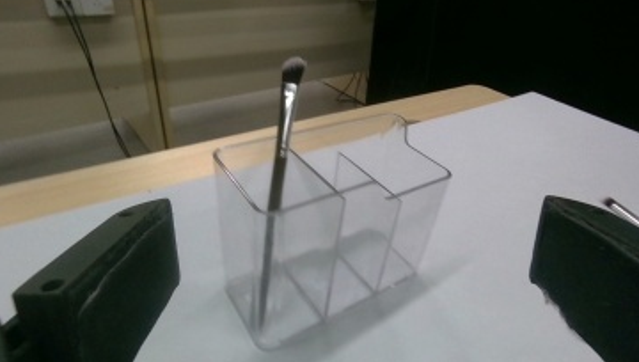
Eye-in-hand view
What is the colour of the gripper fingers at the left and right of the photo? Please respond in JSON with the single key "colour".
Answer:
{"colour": "black"}
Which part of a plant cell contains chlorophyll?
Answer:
The chloroplast.
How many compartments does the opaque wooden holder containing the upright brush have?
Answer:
The holder is transparent, not opaque wood.
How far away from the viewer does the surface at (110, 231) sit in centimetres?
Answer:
The estimated depth of the surface at (110, 231) from the camera is 7.2 cm.
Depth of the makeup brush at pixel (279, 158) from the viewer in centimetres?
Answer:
From the viewpoint of this photo, the makeup brush at pixel (279, 158) is 21.1 cm away.
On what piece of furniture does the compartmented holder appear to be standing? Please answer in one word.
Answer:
Table
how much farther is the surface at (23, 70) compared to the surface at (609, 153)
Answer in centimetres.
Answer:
In this image, the surface at (23, 70) is behind the surface at (609, 153) by roughly 63.3 cm.
